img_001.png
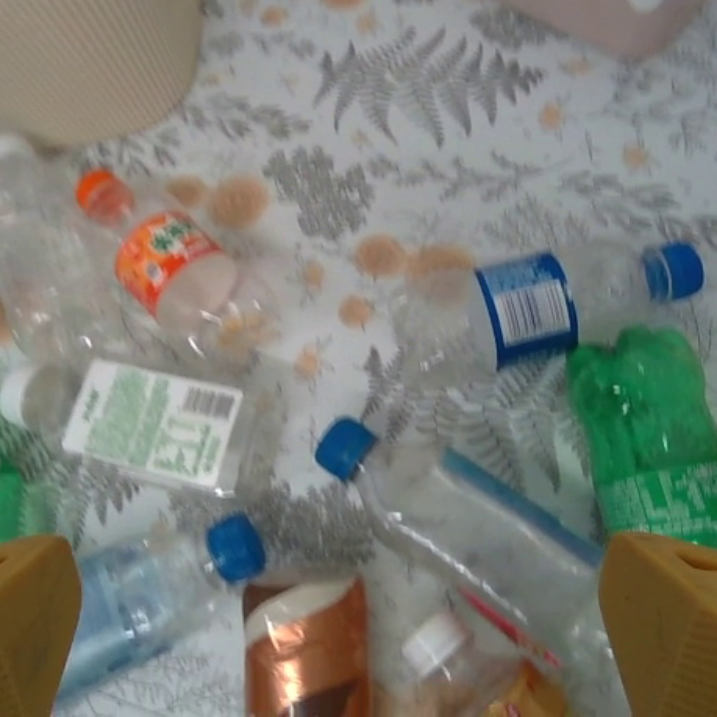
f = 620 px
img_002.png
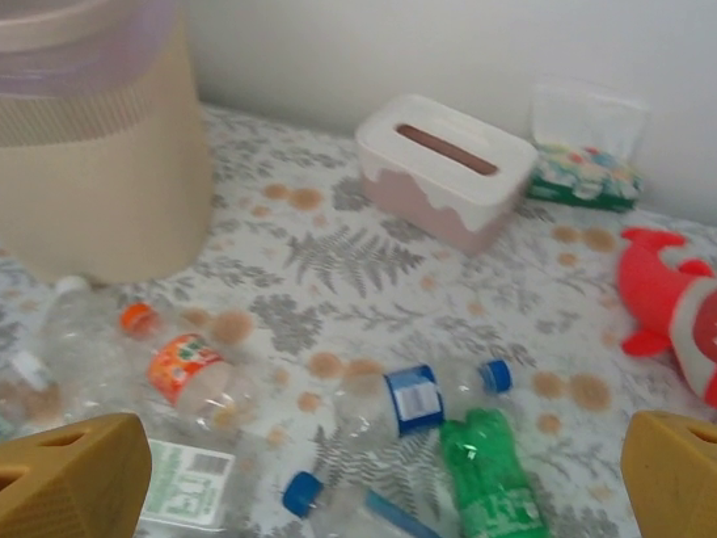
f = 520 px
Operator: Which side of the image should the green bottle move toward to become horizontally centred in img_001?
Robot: left
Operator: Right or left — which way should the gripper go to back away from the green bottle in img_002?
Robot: left
